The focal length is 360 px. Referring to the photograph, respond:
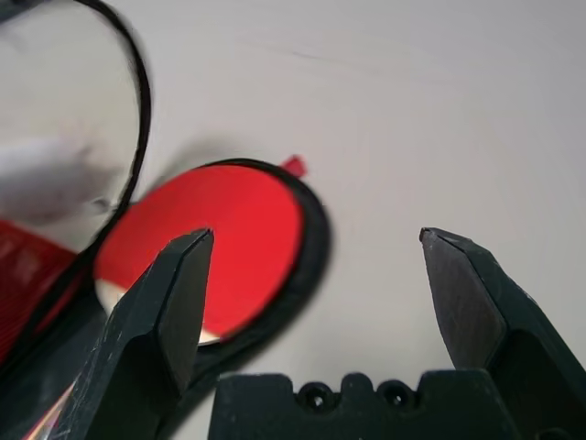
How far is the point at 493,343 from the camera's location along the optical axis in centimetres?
7.9

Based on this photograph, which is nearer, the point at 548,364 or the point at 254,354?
the point at 548,364

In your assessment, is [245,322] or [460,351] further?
[245,322]

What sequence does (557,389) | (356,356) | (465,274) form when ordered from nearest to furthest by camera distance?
(557,389)
(465,274)
(356,356)

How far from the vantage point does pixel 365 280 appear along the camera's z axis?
0.810ft

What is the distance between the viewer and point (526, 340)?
2.91 inches

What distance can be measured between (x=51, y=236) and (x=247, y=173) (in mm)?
175

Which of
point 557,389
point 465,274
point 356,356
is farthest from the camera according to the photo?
point 356,356

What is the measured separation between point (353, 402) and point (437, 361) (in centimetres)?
17.7

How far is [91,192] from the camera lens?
1.088 ft

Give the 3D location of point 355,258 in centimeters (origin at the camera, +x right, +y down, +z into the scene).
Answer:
(4.8, 2.8, 25.9)

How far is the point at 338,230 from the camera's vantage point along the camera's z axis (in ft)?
0.91

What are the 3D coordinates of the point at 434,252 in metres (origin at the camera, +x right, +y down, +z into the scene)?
(0.046, 0.010, 0.114)

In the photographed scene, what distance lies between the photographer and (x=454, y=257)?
101mm

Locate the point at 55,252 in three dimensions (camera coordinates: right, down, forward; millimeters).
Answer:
(-188, 26, 289)

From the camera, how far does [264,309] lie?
0.24 metres

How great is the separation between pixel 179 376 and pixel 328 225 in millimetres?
205

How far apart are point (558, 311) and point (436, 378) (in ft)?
0.69

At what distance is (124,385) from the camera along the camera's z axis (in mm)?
69

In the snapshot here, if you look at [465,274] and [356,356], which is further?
[356,356]

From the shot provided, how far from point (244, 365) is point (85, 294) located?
0.444 feet

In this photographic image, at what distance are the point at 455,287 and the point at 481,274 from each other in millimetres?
12

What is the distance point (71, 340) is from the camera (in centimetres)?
24.0
